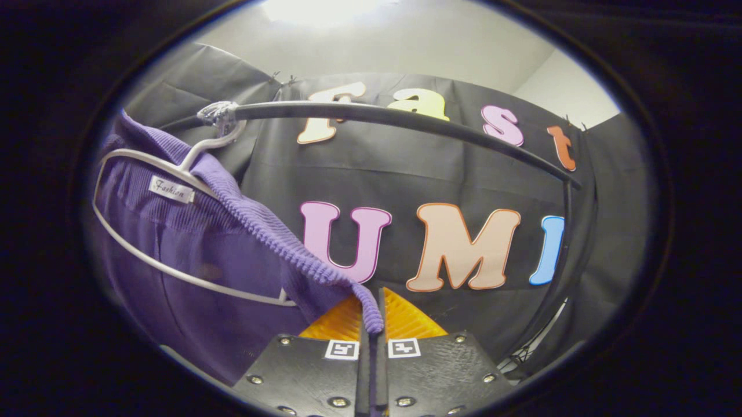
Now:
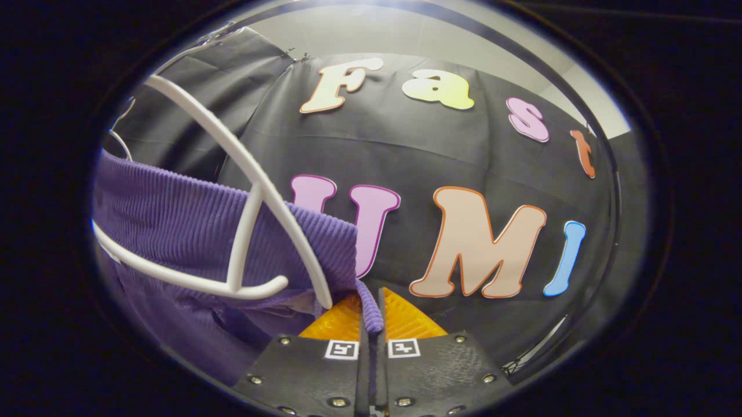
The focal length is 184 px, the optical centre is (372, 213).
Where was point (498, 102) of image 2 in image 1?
[473, 113]
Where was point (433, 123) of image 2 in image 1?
[414, 146]
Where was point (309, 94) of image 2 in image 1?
[303, 123]
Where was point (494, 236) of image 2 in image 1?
[471, 238]
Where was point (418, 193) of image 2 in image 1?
[406, 209]
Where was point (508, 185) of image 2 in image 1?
[482, 193]
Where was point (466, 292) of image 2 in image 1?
[454, 285]
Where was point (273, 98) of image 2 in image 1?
[269, 127]
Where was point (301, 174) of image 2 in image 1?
[307, 200]
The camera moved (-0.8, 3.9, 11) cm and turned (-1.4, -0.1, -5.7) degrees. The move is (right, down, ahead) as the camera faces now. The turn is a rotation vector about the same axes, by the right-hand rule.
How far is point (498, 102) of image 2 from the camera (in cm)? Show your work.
Match in image 1: (473, 113)
Lens distortion: too large to triangulate
Estimated depth: about 42.4 cm
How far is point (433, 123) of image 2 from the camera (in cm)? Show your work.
Match in image 1: (414, 146)
Lens distortion: too large to triangulate
Estimated depth: about 42.7 cm
